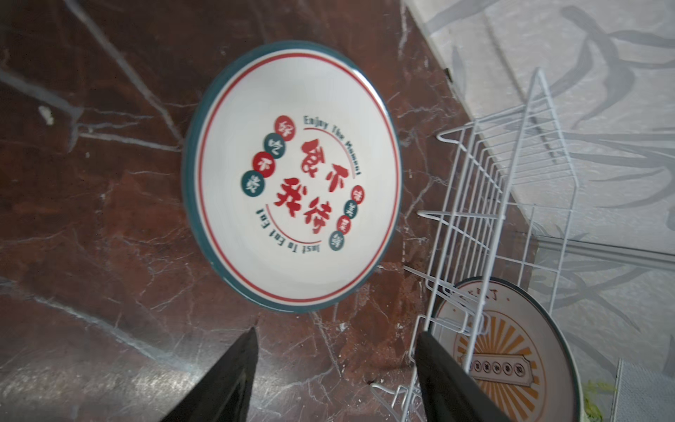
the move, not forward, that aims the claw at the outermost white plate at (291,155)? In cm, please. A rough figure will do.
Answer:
4 cm to the left / 4 cm up
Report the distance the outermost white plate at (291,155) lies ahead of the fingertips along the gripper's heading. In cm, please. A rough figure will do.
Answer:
13 cm
